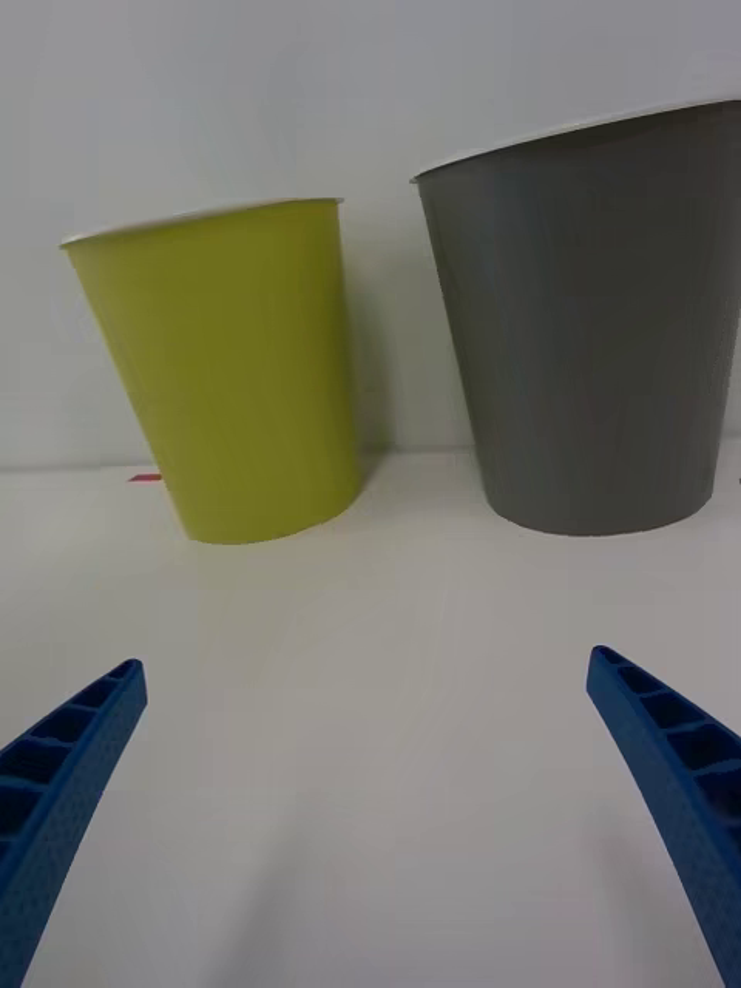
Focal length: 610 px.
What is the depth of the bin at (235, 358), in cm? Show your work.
True size ≈ 22.6 cm
Opposite edges: (199, 215), (253, 540)
Size in pixels = √((253 − 199)² + (540 − 215)²) = 329 px
Depth = focal length × true size / size in pixels = 610 × 22.6 / 329 = 41.9 cm
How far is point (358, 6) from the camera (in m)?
0.447
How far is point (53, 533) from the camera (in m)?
0.552
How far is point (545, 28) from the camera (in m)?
0.418
